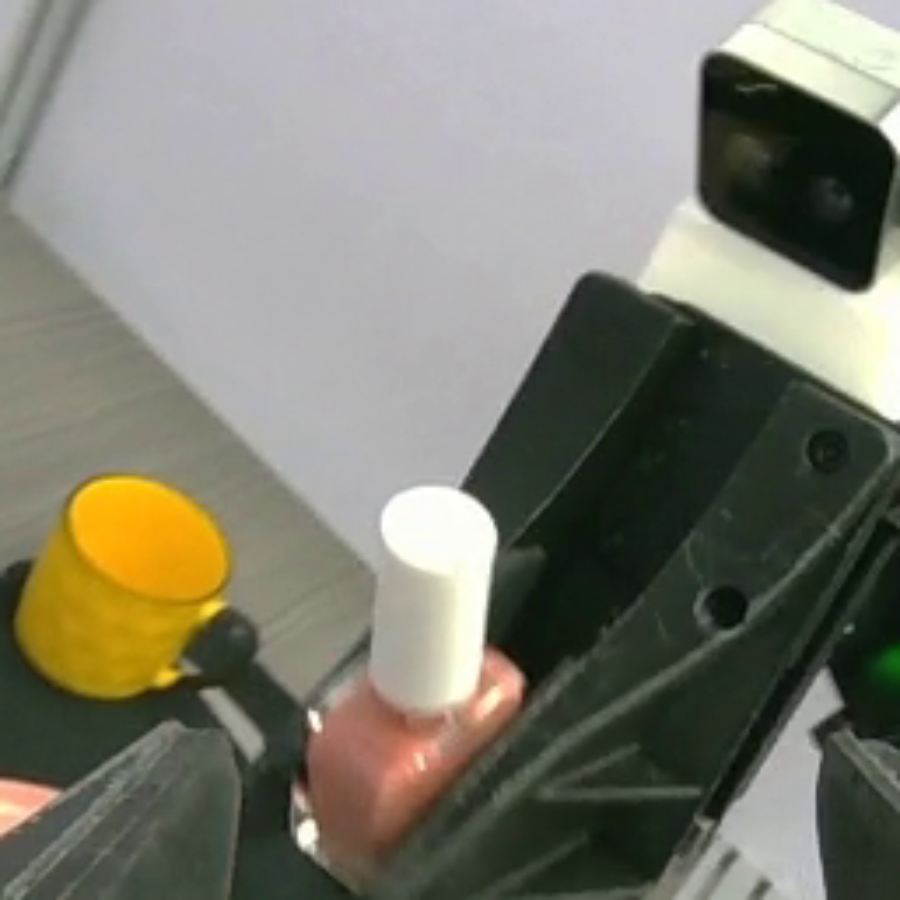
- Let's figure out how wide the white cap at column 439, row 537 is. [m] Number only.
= 0.015
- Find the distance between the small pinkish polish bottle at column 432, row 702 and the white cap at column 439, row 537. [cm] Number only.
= 2.6
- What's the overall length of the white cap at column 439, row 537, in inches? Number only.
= 1.3
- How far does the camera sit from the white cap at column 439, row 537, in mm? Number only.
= 186
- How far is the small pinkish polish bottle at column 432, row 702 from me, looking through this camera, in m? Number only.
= 0.198
